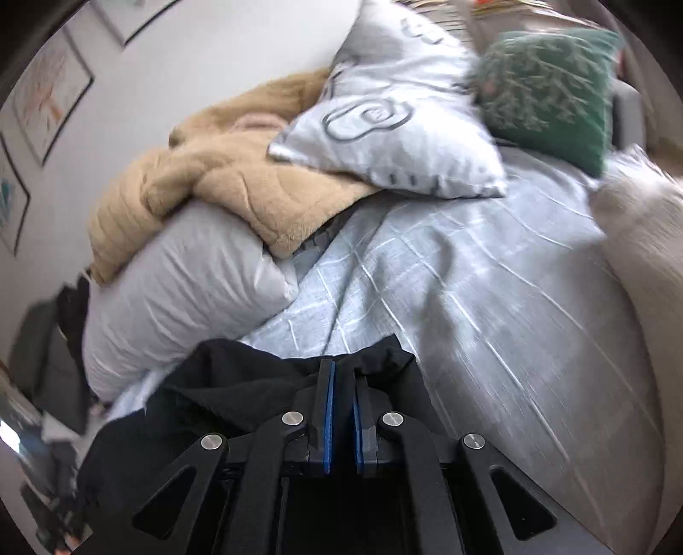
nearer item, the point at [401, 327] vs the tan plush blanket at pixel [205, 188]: the point at [401, 327]
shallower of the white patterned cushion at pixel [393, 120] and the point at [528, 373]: the point at [528, 373]
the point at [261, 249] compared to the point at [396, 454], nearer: the point at [396, 454]
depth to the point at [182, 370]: 33 cm
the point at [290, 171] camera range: 34 cm
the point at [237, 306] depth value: 37 cm
